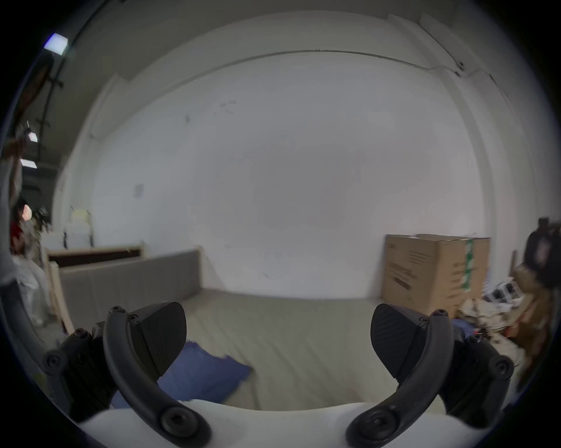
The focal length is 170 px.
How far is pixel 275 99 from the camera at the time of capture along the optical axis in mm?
1278

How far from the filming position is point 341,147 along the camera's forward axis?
1.171m

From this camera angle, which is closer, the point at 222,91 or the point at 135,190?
the point at 222,91

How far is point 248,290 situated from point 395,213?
1.322 m

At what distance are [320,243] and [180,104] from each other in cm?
232.3

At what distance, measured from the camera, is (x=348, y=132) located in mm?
1157

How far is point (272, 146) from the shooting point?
1.274 metres

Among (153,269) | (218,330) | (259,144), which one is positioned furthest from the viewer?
(259,144)

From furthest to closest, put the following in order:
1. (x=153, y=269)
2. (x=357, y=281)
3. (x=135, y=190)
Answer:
(x=135, y=190), (x=357, y=281), (x=153, y=269)

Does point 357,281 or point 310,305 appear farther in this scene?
point 357,281

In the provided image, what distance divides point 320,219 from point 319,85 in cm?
130.0

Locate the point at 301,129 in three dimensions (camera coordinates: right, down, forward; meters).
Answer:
(0.176, -0.791, 1.232)

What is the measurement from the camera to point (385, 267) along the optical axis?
3.635ft

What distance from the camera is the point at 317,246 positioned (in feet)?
3.949

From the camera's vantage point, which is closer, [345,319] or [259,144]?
[345,319]

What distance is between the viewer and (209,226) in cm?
135.6

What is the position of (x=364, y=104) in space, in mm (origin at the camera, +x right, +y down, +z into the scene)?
(751, -1085, 1114)

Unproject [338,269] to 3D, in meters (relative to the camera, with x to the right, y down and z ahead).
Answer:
(0.432, 0.337, 1.175)

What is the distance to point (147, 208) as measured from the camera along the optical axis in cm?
150.6

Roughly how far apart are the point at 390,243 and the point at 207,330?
1.332 m

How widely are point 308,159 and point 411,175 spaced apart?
0.880m

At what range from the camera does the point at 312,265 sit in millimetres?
1207

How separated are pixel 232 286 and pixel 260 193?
81.6 centimetres
